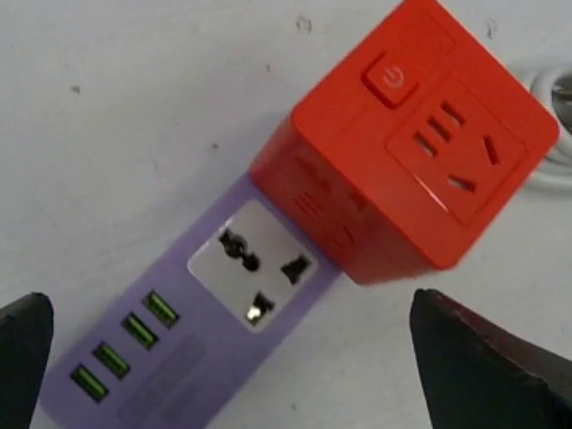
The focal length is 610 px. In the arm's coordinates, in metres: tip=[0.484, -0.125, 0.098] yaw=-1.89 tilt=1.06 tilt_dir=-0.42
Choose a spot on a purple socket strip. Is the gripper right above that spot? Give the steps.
Purple socket strip: at (168, 387)
Going straight down, the gripper lands at: (209, 309)
Offset right in the image: about -0.012 m
Offset up in the image: about -0.024 m
Image right, in the arm's axes = (cos(yaw), sin(yaw)) = (cos(-1.89), sin(-1.89)) = (-0.314, -0.949)
Image up, in the arm's axes = (-sin(yaw), cos(yaw)) = (0.949, -0.314)
Move = offset right * image right + offset up * image up = -0.012 * (-0.314, -0.949) + (-0.024) * (0.949, -0.314) = (-0.019, 0.019) m
New position = tip + move = (0.484, -0.125) + (-0.019, 0.019) = (0.465, -0.106) m
Length of the move = sqrt((-0.019)^2 + 0.019^2) = 0.027 m
Lined up (within 0.02 m)? 0.027 >= 0.02, so no
